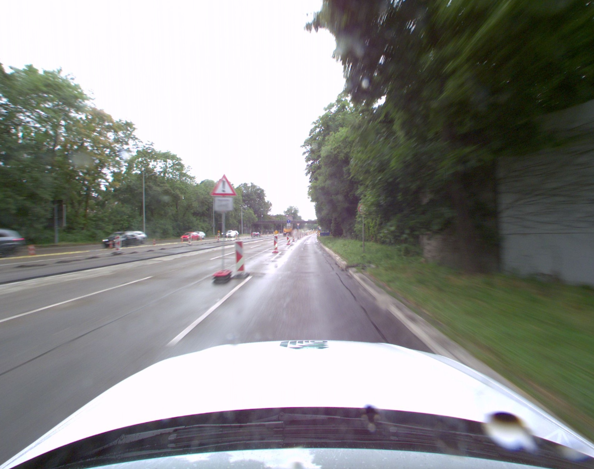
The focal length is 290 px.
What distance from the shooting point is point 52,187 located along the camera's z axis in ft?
90.8

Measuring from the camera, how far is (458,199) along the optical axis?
7436 millimetres

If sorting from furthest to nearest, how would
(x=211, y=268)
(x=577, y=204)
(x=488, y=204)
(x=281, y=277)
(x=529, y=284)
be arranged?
(x=211, y=268), (x=281, y=277), (x=488, y=204), (x=577, y=204), (x=529, y=284)

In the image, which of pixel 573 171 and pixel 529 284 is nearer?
pixel 529 284

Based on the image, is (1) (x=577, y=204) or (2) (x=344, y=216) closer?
(1) (x=577, y=204)

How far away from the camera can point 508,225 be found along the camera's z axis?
790 cm

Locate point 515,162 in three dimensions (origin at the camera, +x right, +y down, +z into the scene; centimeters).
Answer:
(591, -191, 776)

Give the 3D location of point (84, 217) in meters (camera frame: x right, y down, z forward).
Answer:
(-25.30, -2.08, 35.11)

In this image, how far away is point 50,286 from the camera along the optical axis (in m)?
8.44

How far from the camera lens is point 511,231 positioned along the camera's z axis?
7879 mm

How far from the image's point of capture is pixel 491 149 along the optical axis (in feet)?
21.2

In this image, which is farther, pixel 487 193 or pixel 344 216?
pixel 344 216

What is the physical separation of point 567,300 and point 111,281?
11017 mm

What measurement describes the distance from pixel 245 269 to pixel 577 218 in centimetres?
916

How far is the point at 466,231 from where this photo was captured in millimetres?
7393

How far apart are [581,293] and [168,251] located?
23.2 meters

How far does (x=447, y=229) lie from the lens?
30.4ft

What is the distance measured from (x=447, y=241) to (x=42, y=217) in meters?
32.3

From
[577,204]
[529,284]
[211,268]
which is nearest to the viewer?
[529,284]

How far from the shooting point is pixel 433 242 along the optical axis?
32.6 ft

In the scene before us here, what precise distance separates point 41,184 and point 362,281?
1151 inches

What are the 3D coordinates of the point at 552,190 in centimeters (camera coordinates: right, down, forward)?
(644, -109, 726)

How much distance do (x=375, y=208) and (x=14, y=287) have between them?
10.5 m
